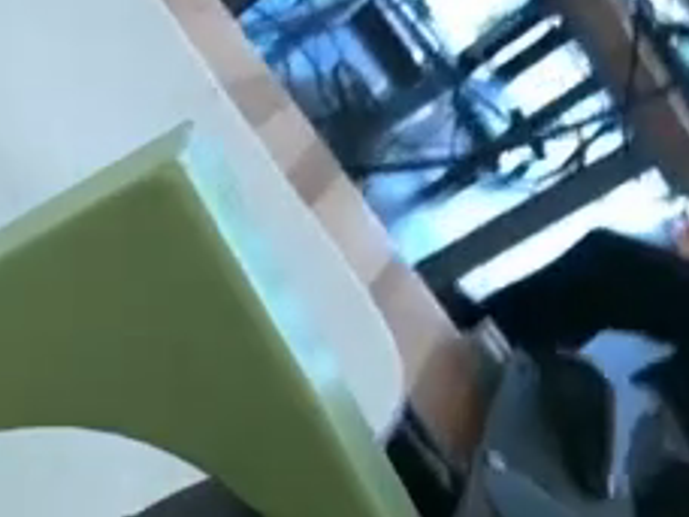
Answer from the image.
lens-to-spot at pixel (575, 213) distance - 1.7 m
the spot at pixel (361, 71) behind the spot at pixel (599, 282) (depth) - 0.8 m
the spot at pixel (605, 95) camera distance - 1.5 m
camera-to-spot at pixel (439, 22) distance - 2.9 m
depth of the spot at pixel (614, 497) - 0.5 m
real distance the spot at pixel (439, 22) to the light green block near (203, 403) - 2.9 m
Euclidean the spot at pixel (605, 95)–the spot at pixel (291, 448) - 1.5 m
